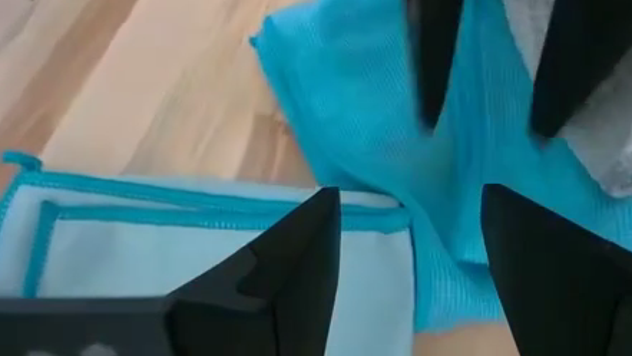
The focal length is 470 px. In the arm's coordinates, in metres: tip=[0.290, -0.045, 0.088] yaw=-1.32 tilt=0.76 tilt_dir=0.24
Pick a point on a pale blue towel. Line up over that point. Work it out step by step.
Pale blue towel: pixel (189, 257)
Where the gripper would land: (391, 254)
Error right in the image: about -0.086 m
Error up in the image: about 0.001 m
Image right, in the arm's axes = (cos(yaw), sin(yaw)) = (cos(-1.32), sin(-1.32)) = (0.248, -0.969)
Image up, in the arm's axes = (-sin(yaw), cos(yaw)) = (0.969, 0.248)
Move = error right * image right + error up * image up = -0.086 * (0.248, -0.969) + 0.001 * (0.969, 0.248) = (-0.020, 0.084) m
Target = tip + move = (0.290, -0.045) + (-0.020, 0.084) = (0.270, 0.039) m
Distance to move = sqrt((-0.020)^2 + 0.084^2) = 0.086 m
Lined up already (within 0.02 m)? 0.086 >= 0.02, so no
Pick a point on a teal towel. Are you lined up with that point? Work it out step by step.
Teal towel: pixel (374, 135)
Where the gripper would land: (391, 254)
Error right in the image: about -0.006 m
Error up in the image: about 0.056 m
Image right, in the arm's axes = (cos(yaw), sin(yaw)) = (cos(-1.32), sin(-1.32)) = (0.248, -0.969)
Image up, in the arm's axes = (-sin(yaw), cos(yaw)) = (0.969, 0.248)
Move = error right * image right + error up * image up = -0.006 * (0.248, -0.969) + 0.056 * (0.969, 0.248) = (0.053, 0.020) m
Target = tip + move = (0.290, -0.045) + (0.053, 0.020) = (0.343, -0.025) m
Distance to move = sqrt(0.053^2 + 0.020^2) = 0.057 m
Lined up (within 0.02 m)? 0.057 >= 0.02, so no
